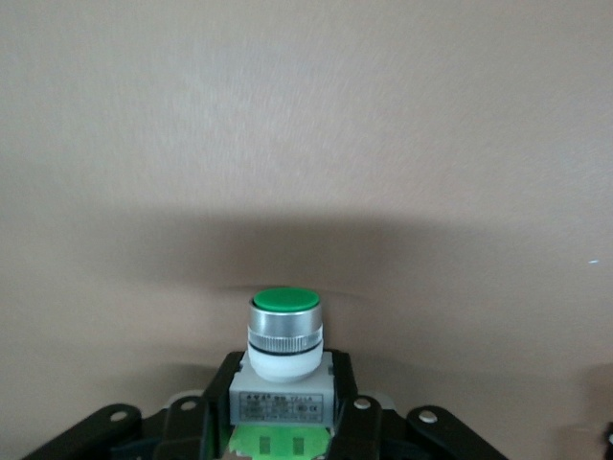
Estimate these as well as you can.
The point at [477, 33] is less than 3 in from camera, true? No.
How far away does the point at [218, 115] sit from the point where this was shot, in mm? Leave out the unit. 141
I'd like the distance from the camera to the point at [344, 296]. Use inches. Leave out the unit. 6.0
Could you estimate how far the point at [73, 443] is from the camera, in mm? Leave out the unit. 96
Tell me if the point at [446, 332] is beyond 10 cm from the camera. Yes.
